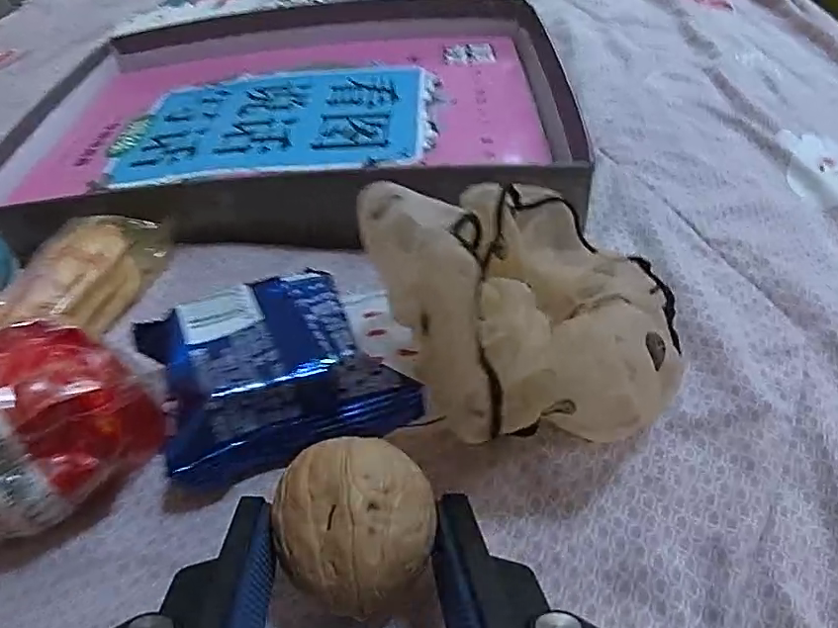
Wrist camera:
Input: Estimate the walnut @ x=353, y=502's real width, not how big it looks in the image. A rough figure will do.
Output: 3cm.
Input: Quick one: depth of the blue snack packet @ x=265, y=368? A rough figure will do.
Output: 15cm.
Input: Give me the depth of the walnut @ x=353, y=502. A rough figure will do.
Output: 11cm.
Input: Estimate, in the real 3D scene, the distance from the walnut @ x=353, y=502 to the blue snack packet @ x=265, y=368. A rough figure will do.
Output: 5cm.
